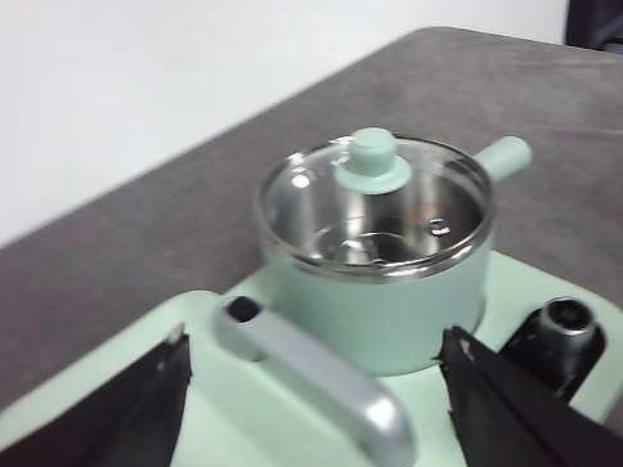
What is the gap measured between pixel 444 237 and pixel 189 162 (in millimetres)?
467

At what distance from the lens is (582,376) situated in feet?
1.189

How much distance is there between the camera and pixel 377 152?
0.362 m

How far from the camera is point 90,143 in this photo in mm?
682

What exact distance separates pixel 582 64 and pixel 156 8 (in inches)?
23.89

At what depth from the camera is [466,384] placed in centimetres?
10.4

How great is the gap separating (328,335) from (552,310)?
0.490ft

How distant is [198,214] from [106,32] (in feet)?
0.741

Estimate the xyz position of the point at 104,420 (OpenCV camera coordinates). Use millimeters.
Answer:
(-30, 27, 88)

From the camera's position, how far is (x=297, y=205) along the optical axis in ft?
1.320

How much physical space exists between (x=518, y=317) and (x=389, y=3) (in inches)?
28.27

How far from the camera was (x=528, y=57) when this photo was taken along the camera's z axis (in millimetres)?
899

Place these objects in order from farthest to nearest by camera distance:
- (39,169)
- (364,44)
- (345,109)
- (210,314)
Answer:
(364,44), (345,109), (39,169), (210,314)

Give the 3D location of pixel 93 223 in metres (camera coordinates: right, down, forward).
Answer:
(-0.246, -0.012, 0.663)

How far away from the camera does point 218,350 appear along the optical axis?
1.243ft

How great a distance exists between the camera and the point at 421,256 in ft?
1.153

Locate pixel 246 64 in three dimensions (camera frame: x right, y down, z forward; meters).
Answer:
(-0.090, -0.234, 0.802)

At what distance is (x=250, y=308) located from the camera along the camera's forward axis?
1.124 feet

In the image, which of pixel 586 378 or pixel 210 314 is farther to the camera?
pixel 210 314

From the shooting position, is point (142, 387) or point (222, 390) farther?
point (222, 390)

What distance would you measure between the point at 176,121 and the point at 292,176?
1.286 feet

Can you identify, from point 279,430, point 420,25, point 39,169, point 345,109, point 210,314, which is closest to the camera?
point 279,430

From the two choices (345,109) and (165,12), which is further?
(345,109)
